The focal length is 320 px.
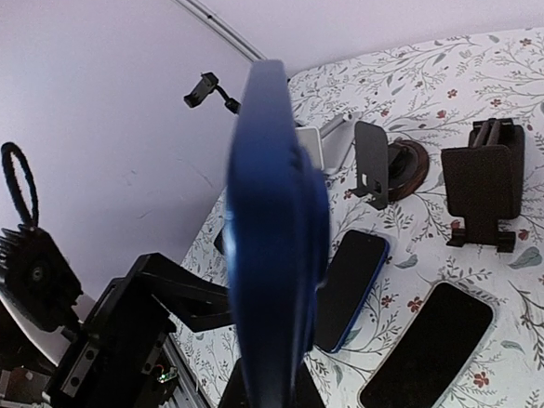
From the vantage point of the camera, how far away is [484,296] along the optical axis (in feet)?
0.78

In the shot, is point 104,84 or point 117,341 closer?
point 117,341

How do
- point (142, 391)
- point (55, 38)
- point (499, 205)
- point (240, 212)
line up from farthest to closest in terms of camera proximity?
point (55, 38) > point (499, 205) > point (142, 391) > point (240, 212)

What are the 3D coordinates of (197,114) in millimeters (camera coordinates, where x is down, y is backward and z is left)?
(-228, -775, 189)

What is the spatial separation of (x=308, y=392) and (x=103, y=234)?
750 mm

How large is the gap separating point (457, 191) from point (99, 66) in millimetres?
750

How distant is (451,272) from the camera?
0.28 m

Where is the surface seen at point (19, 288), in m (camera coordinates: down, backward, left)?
(0.039, -0.110, 0.115)

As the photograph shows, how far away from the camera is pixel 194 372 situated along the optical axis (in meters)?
0.49

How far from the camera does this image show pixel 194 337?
543 mm

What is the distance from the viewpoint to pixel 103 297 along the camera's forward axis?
0.18 metres

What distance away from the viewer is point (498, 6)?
1.073 feet

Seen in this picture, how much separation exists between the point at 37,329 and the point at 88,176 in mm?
610

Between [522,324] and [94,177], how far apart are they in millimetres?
798

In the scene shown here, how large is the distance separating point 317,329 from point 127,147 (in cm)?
59.5

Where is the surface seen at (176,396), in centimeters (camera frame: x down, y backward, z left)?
(35.1, -48.8, 17.4)

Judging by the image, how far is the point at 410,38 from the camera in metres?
0.50

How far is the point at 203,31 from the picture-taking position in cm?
74.1

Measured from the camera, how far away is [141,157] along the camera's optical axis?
71.6cm

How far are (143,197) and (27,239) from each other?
652 mm

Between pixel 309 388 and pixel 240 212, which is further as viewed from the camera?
pixel 309 388

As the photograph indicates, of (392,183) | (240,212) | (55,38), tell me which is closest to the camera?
(240,212)

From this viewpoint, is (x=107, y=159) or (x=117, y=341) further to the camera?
(x=107, y=159)
